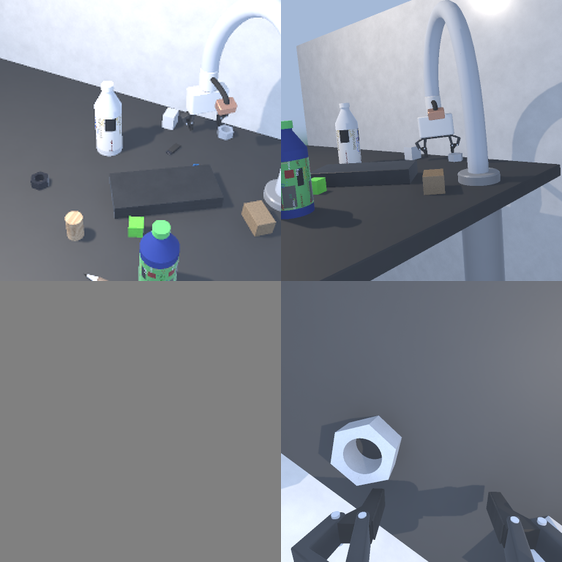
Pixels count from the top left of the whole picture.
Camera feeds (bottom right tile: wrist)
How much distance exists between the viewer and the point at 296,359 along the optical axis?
132 mm

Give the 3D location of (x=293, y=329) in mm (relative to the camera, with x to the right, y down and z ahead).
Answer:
(-80, -58, 126)

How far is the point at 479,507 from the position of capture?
15.3 cm

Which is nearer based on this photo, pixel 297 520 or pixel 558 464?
pixel 558 464

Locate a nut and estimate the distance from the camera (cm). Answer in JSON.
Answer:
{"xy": [356, 460], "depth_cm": 13.9}

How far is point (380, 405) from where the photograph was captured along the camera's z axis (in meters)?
0.136

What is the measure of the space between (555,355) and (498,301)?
0.047 meters

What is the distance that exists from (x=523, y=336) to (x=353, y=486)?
0.157 meters

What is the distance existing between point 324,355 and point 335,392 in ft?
0.079

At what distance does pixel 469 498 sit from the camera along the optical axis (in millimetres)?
151

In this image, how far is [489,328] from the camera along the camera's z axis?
116mm

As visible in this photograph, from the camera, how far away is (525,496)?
0.482 feet

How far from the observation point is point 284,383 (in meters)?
0.137

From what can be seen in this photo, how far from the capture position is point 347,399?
13.7cm

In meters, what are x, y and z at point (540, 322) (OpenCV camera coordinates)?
(0.068, -0.057, 0.113)

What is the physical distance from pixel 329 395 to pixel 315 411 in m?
0.016
